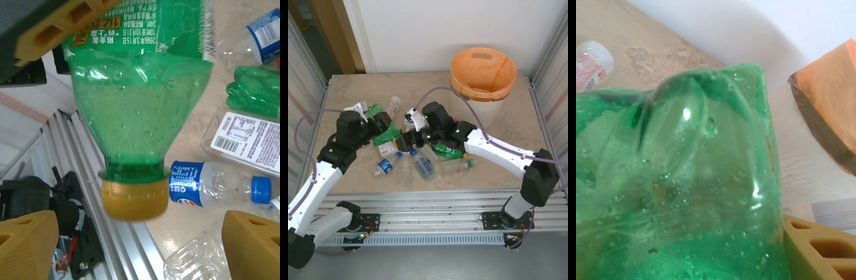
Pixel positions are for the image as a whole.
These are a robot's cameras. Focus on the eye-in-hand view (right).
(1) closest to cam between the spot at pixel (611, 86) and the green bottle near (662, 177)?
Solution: green bottle near (662, 177)
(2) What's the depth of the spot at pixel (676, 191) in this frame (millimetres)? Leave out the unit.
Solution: 70
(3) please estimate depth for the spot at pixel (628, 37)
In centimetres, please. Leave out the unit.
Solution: 47.2
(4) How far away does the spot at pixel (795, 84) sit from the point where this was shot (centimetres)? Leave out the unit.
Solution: 41.2
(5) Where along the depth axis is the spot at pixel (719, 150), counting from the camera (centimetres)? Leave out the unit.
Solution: 7.6
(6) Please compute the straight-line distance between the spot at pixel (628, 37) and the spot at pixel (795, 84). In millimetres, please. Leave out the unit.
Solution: 335
